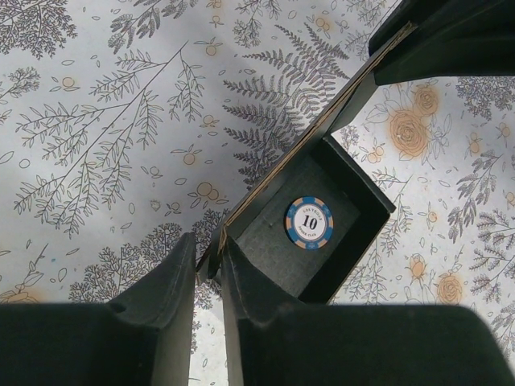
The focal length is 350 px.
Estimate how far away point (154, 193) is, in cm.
23.8
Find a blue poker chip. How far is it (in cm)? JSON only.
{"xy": [309, 220], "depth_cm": 26.0}
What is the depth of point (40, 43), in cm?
23.1
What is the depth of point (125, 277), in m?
0.225
